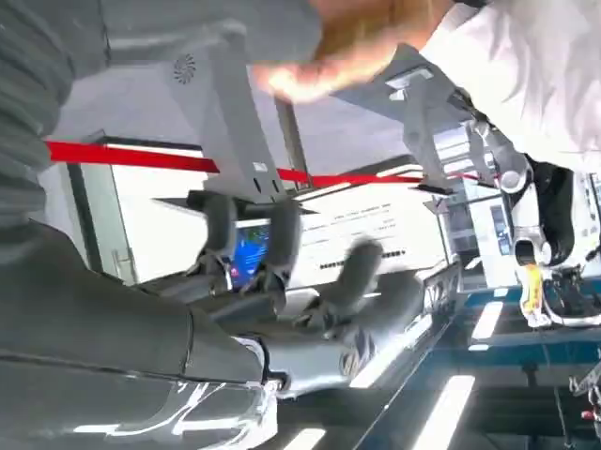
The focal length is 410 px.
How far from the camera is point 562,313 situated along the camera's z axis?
5.257 feet

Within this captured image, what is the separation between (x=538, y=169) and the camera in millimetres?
1511

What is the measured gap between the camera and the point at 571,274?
5.254ft

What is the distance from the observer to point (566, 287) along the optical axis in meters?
1.612

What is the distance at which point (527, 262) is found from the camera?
1444 mm

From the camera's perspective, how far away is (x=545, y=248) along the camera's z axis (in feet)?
4.614

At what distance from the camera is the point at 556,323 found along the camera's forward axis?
161.1 cm
